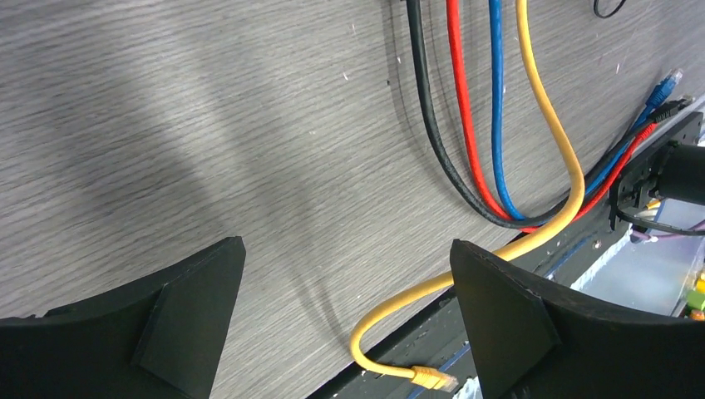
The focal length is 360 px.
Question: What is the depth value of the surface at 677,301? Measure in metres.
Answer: around 0.697 metres

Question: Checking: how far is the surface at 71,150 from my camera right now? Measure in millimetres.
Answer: around 129 millimetres

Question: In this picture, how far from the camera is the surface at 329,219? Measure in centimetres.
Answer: around 19.9 centimetres

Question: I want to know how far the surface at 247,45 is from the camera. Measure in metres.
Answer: around 0.150 metres

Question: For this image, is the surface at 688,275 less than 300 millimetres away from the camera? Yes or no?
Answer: no

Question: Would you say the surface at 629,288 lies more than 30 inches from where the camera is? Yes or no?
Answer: no

